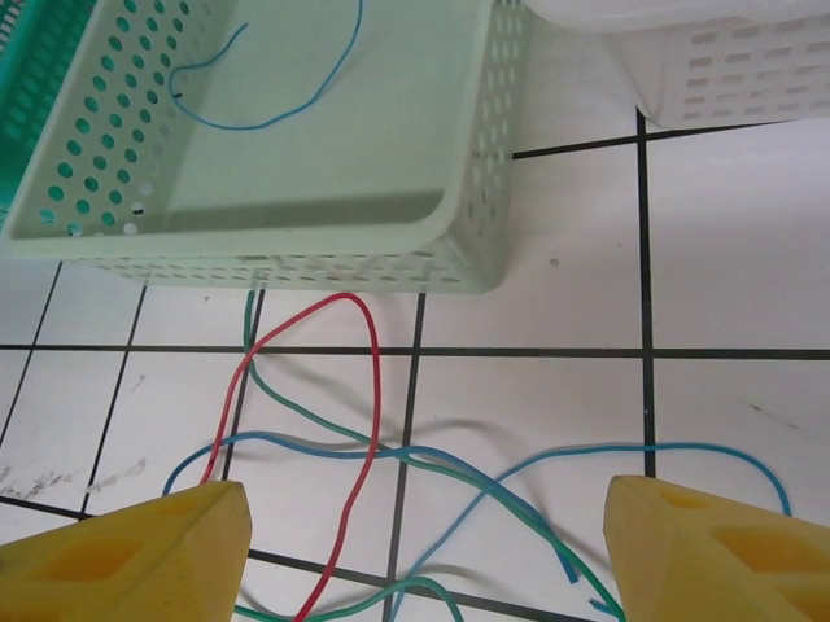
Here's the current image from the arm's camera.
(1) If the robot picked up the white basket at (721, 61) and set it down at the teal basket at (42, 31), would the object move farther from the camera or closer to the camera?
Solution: Farther.
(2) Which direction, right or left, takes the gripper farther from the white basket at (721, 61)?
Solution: Left.
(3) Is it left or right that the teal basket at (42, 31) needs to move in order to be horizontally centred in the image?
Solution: Right.
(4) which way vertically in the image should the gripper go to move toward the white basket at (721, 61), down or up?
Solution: Up.
